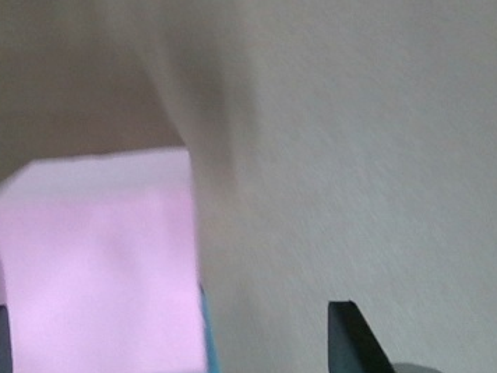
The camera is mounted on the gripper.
For the fingers to line up with the matte pink cube, the hand should shift 0.02 m left.
